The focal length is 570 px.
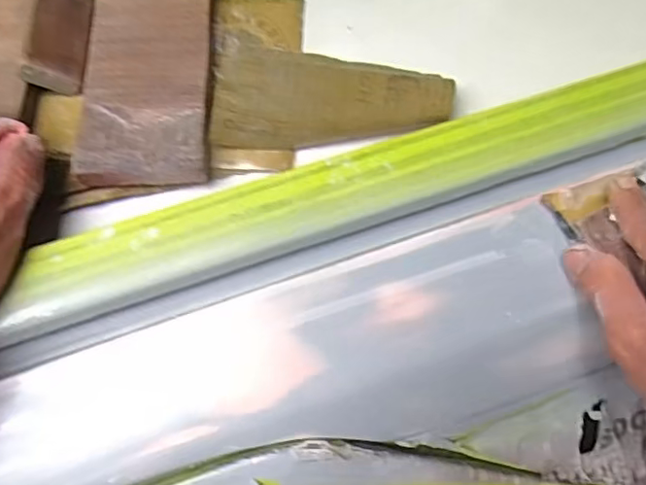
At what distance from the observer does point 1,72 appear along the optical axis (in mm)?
358

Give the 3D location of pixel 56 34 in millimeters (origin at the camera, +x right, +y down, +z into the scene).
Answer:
(-167, -130, 359)

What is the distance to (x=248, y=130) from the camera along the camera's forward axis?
353 millimetres

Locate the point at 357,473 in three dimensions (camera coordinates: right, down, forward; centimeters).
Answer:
(2.0, 13.8, 34.1)

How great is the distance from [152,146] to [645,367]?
0.973 feet

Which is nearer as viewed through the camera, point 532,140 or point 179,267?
point 179,267

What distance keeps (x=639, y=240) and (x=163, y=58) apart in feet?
0.993

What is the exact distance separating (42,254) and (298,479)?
7.55 inches

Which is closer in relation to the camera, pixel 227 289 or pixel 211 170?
pixel 227 289

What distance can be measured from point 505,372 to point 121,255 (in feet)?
0.788

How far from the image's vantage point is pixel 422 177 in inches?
13.23

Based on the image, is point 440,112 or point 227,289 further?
point 440,112

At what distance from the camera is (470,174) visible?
0.339 metres

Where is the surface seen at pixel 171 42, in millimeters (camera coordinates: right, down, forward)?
(-97, -128, 367)

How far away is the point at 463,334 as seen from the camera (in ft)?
1.116

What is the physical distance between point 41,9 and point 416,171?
10.10 inches

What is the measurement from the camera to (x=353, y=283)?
0.335 meters

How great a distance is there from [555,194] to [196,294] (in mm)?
226

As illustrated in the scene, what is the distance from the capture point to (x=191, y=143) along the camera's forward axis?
0.343 m

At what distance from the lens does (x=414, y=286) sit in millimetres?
336

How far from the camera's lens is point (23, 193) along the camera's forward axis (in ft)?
1.001
